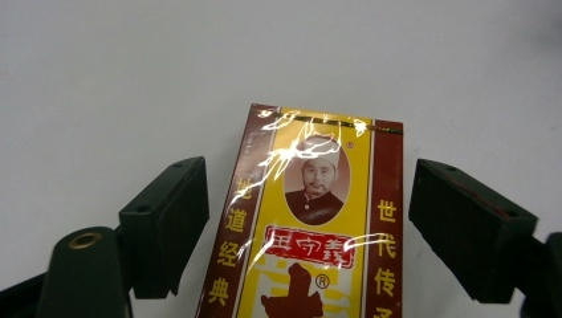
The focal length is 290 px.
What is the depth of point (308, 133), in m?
0.11
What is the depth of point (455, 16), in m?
0.16
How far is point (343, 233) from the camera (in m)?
0.09
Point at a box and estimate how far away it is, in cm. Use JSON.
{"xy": [305, 263], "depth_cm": 8.8}
